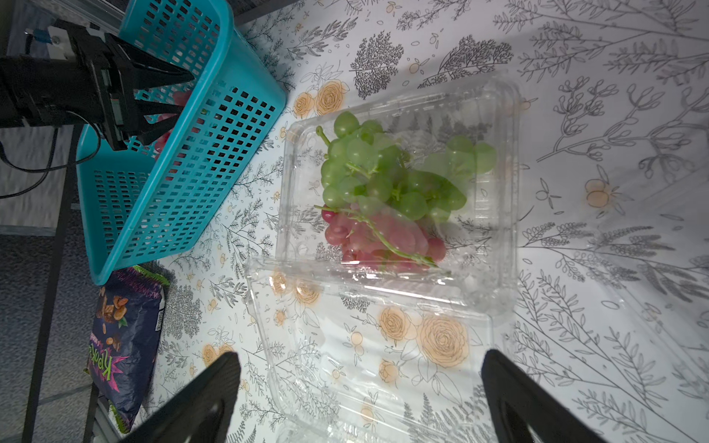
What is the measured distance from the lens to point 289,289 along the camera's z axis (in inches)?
11.27

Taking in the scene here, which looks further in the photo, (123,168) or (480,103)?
(123,168)

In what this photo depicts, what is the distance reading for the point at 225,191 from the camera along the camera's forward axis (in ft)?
1.15

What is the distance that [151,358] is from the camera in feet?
1.39

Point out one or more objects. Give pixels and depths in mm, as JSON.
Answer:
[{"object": "container", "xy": [506, 153], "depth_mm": 187}]

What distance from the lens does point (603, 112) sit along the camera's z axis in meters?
0.16

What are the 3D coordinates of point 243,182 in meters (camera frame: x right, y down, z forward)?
(-0.160, -0.053, 0.348)

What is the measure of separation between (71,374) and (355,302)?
67.2 centimetres

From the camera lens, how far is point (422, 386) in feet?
0.67

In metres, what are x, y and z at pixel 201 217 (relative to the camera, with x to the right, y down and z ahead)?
(-0.223, -0.007, 0.354)

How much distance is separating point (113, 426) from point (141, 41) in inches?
26.14

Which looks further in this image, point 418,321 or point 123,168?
point 123,168

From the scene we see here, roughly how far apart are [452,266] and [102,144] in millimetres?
553

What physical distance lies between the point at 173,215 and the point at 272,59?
0.23 metres

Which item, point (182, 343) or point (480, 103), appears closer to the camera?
point (480, 103)

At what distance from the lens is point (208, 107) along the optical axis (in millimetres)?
242

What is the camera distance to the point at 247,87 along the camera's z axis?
0.835 feet

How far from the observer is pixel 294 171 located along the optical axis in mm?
296
